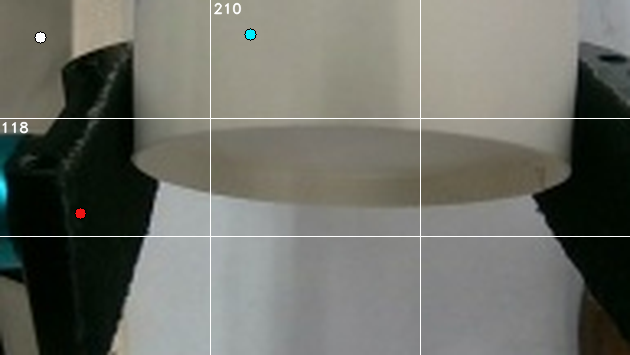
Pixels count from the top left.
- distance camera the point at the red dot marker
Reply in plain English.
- I'd estimate 7.3cm.
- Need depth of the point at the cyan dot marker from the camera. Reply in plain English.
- Its depth is about 6.5cm.
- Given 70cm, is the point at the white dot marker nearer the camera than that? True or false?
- true
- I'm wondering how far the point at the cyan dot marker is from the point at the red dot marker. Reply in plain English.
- approx 2.6cm
